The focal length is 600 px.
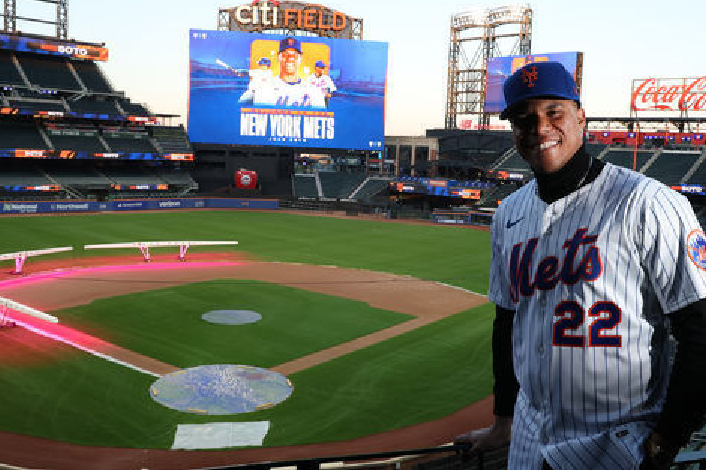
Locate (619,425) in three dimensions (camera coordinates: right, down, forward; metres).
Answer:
(1.07, 0.77, 2.40)

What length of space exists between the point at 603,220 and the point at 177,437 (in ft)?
38.1

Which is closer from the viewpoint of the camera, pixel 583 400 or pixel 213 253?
pixel 583 400

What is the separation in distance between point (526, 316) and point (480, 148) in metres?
66.6

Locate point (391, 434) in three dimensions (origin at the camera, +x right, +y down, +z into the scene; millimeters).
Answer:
(841, 4282, 12916)

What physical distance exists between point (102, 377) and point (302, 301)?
9.29 meters

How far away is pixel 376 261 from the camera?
33342mm

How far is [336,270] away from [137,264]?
385 inches

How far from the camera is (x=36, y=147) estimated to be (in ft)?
178

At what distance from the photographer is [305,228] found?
150 feet

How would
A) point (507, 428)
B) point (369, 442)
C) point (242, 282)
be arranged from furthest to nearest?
1. point (242, 282)
2. point (369, 442)
3. point (507, 428)

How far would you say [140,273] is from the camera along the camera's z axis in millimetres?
27491

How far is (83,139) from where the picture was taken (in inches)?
2285

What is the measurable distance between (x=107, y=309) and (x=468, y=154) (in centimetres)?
5305

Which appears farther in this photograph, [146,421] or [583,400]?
[146,421]

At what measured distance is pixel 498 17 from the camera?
68.7 m

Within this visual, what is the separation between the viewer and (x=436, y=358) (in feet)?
57.1

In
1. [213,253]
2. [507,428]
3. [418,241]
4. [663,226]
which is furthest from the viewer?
[418,241]

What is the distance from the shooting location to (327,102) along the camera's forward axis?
5553 centimetres

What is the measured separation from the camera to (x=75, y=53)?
61309mm

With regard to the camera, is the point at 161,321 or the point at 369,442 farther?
the point at 161,321

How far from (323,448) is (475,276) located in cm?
1919

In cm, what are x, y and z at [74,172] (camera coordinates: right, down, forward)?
(-2618, -587, 5663)
